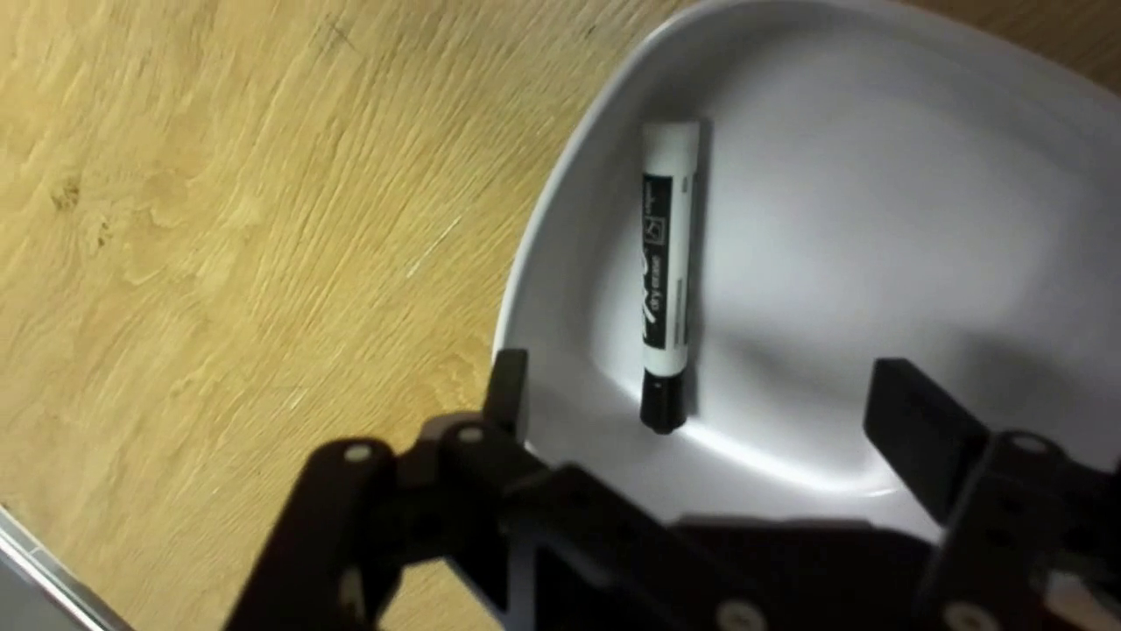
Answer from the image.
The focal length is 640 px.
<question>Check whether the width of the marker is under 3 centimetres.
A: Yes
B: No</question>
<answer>A</answer>
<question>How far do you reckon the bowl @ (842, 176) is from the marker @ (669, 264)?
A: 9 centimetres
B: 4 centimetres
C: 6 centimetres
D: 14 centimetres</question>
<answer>C</answer>
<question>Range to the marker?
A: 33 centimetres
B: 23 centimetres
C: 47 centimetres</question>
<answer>B</answer>
